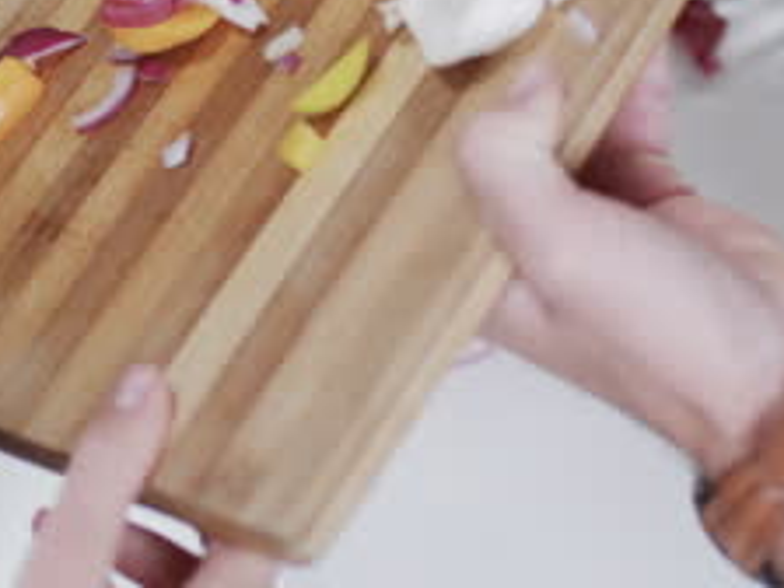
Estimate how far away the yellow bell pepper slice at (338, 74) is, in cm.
69.8
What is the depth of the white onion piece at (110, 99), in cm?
74.6
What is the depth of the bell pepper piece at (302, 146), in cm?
69.1
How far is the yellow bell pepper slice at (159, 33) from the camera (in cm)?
73.4
